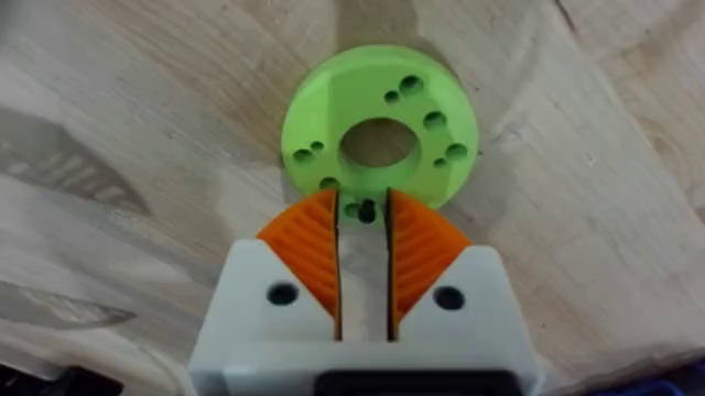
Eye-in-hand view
Q1. Where along the depth axis is the spot at pixel [575, 211], counting from the camera? Roughly is fine. Answer in a sentence.
A1. That's 23 cm.

Q2. Could you estimate how much farther the spot at pixel [116, 315] is from the camera than the spot at pixel [156, 120]? Roughly is fine. Tell me briefly.
A2. Approximately 9 cm.

Q3. Estimate depth: the spot at pixel [130, 354]. Roughly is fine. Tell me briefly.
A3. Depth: 31 cm.

Q4. Estimate the distance from the camera to the spot at pixel [34, 230]. Roughly is fine. Tell me briefly.
A4. 24 cm, roughly.

Q5. I'm checking: the spot at pixel [553, 53] further than 39 cm from the camera?
A5. no

Q6. So how far away from us is the spot at pixel [555, 273] in this picture? Roughly is fine. Answer in a sentence.
A6. It's about 26 cm away.

